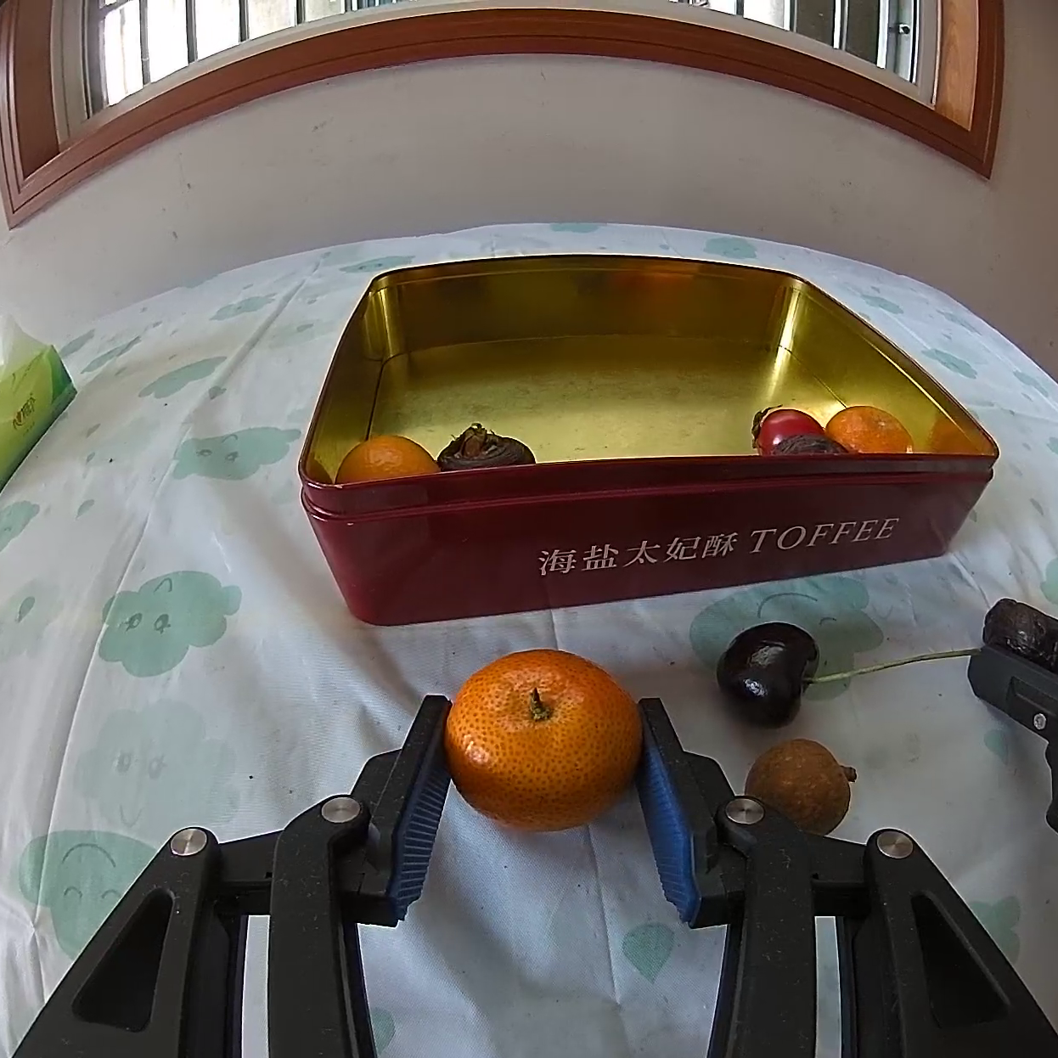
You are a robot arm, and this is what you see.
<question>A robot reported the dark fruit at <487, 447> as the more distant object compared with the brown longan. Was that report accurate?</question>
<answer>Yes.</answer>
<question>Which direction should the brown longan be nudged, right or left, to bring it sideways toward the orange mandarin at <543, 748> in the picture?</question>
<answer>Left.</answer>
<question>If a photographer sorted just the dark fruit at <487, 447> and the brown longan into near and far layers, would the brown longan go in the background or the foreground?</question>
<answer>The foreground.</answer>
<question>Moving the dark cherry at <768, 676> only sideways to close the gap with the small mandarin at <385, 459>, does it go left or right?</question>
<answer>Left.</answer>
<question>Which is nearer to bumping into the top border of the picture: the brown longan or the small mandarin at <385, 459>?</question>
<answer>The small mandarin.</answer>
<question>In Hebrew reading order, which of the dark fruit at <487, 447> or the dark cherry at <768, 676> would be read first?</question>
<answer>The dark cherry.</answer>
